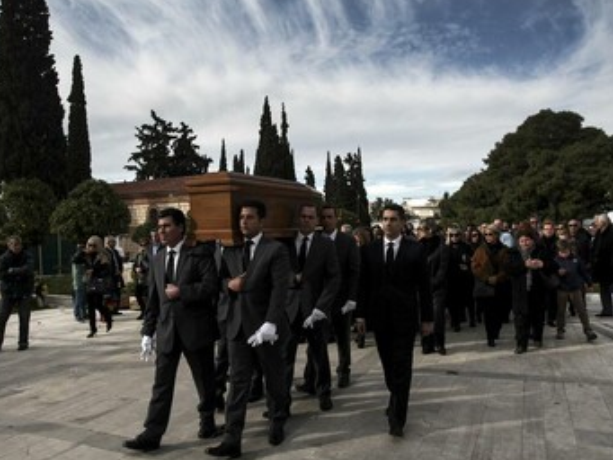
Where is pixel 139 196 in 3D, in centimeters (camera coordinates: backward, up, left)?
(-5361, 356, 1816)

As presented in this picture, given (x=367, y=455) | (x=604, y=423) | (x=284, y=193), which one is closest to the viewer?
(x=367, y=455)

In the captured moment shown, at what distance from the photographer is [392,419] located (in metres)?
4.17

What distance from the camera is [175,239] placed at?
163 inches

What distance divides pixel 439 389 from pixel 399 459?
6.66 ft

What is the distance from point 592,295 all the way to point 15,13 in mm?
37154

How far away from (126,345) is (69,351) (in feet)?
2.89

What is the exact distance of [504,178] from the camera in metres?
42.8

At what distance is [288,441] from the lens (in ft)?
13.5

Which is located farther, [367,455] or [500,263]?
[500,263]

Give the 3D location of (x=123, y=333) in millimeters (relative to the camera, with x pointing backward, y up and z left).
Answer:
(-9383, -1967, 3499)

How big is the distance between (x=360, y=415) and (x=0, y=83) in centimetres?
3717

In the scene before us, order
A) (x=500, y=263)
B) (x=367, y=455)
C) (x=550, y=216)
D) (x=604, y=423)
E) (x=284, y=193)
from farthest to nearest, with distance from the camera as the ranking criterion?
(x=550, y=216) > (x=500, y=263) > (x=284, y=193) > (x=604, y=423) > (x=367, y=455)

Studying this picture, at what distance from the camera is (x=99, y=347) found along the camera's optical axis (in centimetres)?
804

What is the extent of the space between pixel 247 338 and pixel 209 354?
405mm

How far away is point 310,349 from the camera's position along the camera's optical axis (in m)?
5.18

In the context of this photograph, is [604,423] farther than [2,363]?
No

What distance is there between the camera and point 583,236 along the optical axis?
1081 cm

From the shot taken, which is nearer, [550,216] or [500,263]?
[500,263]

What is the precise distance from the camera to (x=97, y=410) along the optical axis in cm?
487

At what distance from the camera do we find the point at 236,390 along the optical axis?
386cm

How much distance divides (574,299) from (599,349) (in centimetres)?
94

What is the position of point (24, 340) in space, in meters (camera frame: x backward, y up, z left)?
(-8.04, -1.83, 4.67)
